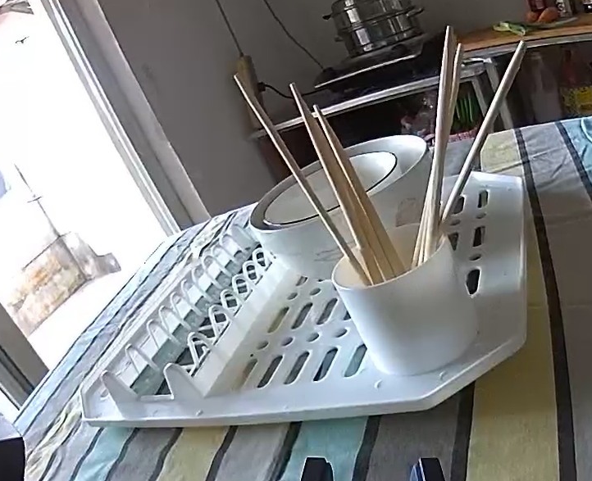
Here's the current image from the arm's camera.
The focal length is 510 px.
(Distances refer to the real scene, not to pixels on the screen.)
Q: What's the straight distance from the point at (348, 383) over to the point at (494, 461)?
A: about 0.10 meters
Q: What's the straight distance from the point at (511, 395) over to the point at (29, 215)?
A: about 3.69 meters
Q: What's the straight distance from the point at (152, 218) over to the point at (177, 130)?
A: about 0.28 meters
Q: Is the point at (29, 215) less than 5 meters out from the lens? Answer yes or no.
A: yes
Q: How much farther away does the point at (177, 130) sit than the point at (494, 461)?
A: about 1.16 meters
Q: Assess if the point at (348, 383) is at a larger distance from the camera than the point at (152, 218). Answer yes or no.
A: no
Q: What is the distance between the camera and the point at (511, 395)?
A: about 0.23 meters
